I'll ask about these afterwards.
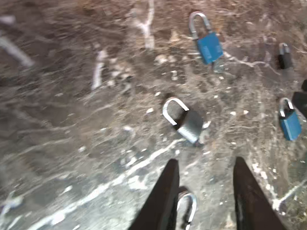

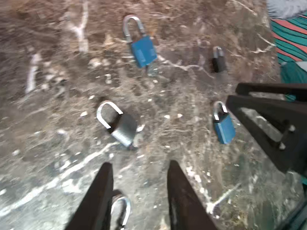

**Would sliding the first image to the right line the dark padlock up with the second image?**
no

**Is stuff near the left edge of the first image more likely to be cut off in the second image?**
yes

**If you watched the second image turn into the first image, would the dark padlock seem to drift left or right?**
right

